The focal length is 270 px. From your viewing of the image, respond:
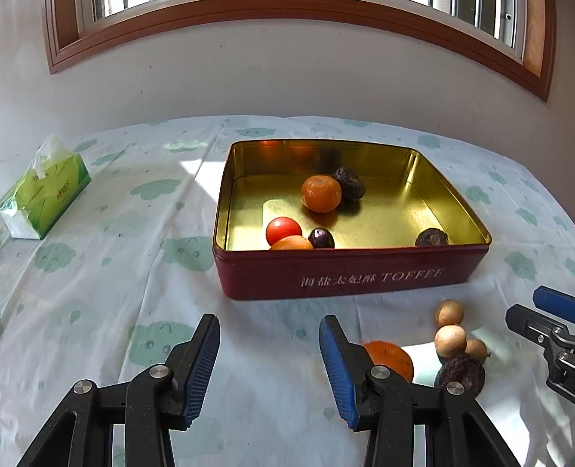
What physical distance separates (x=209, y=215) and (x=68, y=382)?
21.0cm

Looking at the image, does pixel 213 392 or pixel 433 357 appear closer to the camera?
pixel 213 392

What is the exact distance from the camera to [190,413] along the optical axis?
0.060 meters

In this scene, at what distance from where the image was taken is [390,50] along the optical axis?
485mm

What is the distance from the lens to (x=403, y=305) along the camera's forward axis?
0.194 m

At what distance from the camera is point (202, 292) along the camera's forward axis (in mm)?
195

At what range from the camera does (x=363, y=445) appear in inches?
4.55

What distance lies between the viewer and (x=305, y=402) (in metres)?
0.138

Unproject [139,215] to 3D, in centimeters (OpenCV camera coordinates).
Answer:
(-16.5, -2.2, 26.3)

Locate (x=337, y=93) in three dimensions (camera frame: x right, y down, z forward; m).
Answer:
(0.125, -0.340, 0.572)

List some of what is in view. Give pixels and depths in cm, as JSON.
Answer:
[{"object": "green tissue pack", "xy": [45, 192], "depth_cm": 23.1}, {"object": "dark wrinkled fruit", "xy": [348, 183], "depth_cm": 27.3}, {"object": "glossy red tomato", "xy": [283, 229], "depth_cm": 21.4}, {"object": "dimpled mandarin", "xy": [320, 194], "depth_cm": 25.6}, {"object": "toffee tin", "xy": [348, 272], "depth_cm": 17.9}, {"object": "small dark plum", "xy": [320, 238], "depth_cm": 21.4}]

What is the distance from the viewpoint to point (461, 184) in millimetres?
354

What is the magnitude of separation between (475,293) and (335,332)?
19.1cm

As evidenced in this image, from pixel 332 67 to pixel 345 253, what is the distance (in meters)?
0.548

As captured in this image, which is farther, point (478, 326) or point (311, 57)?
point (311, 57)

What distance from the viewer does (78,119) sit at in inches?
22.74

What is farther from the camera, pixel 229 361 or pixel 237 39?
pixel 237 39

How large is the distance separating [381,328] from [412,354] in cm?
3.2
